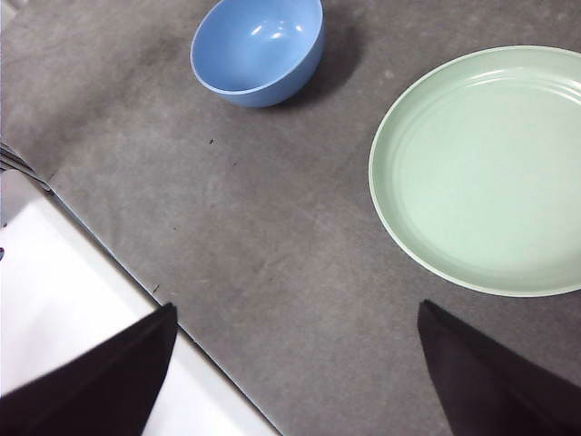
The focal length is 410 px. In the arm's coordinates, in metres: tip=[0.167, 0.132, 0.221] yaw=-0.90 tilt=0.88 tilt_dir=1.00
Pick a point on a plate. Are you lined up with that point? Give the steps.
Plate: pixel (482, 168)
Spot straight below the gripper: (396, 374)
Error right in the image ≈ 0.082 m
Error up in the image ≈ 0.150 m
Image right, in the arm's axes = (cos(yaw), sin(yaw)) = (cos(-0.90), sin(-0.90)) = (0.622, -0.783)
Image up, in the arm's axes = (-sin(yaw), cos(yaw)) = (0.783, 0.622)
Move = error right × image right + error up × image up = 0.082 × (0.622, -0.783) + 0.150 × (0.783, 0.622) = (0.168, 0.029) m
Goal = tip + move = (0.167, 0.132) + (0.168, 0.029) = (0.335, 0.161) m
Length of the move = √(0.168² + 0.029²) = 0.170 m
Lined up (within 0.02 m)? 0.170 ≥ 0.02, so no
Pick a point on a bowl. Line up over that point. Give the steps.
Bowl: pixel (258, 46)
Spot straight below the gripper: (396, 374)
Error right in the image ≈ -0.115 m
Error up in the image ≈ 0.338 m
Image right, in the arm's axes = (cos(yaw), sin(yaw)) = (cos(-0.90), sin(-0.90)) = (0.622, -0.783)
Image up, in the arm's axes = (-sin(yaw), cos(yaw)) = (0.783, 0.622)
Move = error right × image right + error up × image up = -0.115 × (0.622, -0.783) + 0.338 × (0.783, 0.622) = (0.193, 0.300) m
Goal = tip + move = (0.167, 0.132) + (0.193, 0.300) = (0.360, 0.432) m
Length of the move = √(0.193² + 0.300²) = 0.357 m
Lined up already (within 0.02 m)? 0.357 ≥ 0.02, so no
